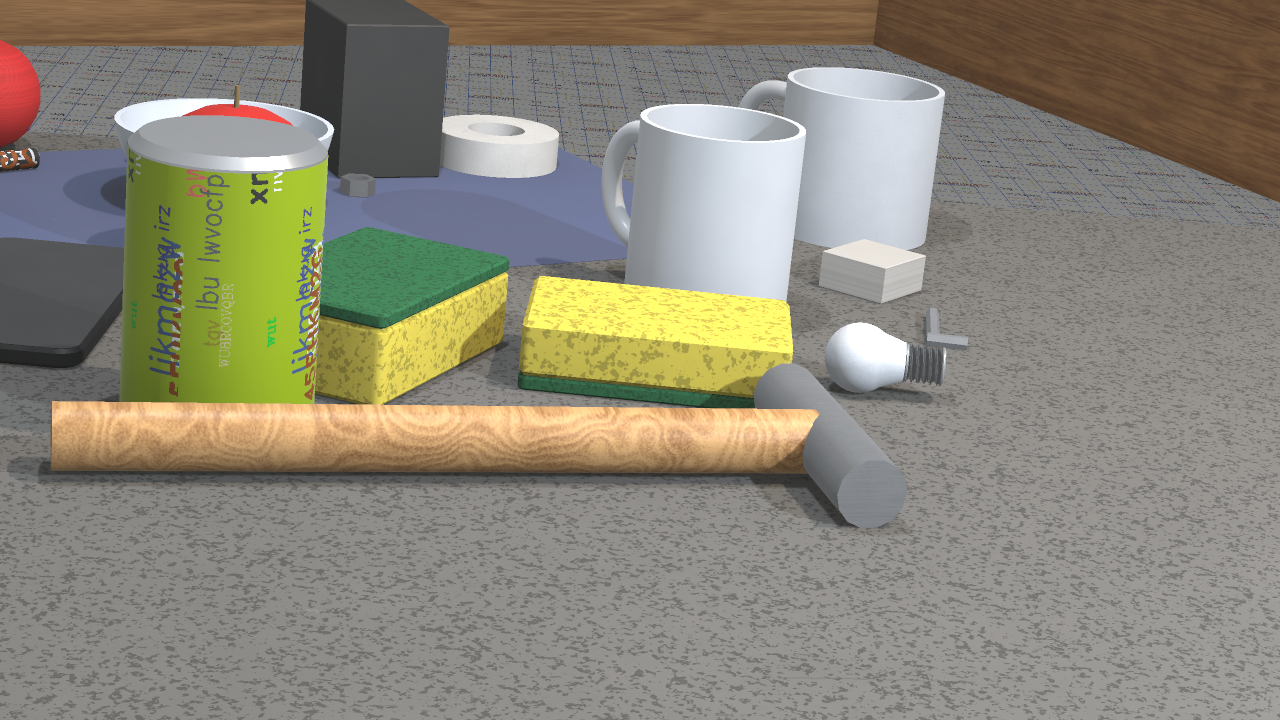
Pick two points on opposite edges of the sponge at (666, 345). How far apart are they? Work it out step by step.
Physical size ≈ 11.0 cm
Opposite edges: (522, 331), (791, 358)
Apparent size = sqrt((791 - 522)^2 + (358 - 331)^2) = 270 px
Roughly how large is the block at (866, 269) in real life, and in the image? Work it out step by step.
Physical size ≈ 5.1 cm
Opposite edges: (822, 258), (921, 284)
Apparent size = sqrt((921 - 822)^2 + (284 - 258)^2) = 102 px
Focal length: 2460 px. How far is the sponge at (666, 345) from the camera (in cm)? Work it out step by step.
Depth = focal length * physical size / apparent size = 2460 * 11.0 / 270 = 100.2 cm
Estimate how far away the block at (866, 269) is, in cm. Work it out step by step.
Depth = focal length * physical size / apparent size = 2460 * 5.1 / 102 = 123.0 cm
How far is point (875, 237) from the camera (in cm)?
127.6
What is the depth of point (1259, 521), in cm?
94.6
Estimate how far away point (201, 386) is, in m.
0.91
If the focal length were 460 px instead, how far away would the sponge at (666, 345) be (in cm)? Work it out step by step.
Depth = focal length * physical size / apparent size = 460 * 11.0 / 270 = 18.7 cm
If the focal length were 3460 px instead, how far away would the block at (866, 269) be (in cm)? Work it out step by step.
Depth = focal length * physical size / apparent size = 3460 * 5.1 / 102 = 173.0 cm
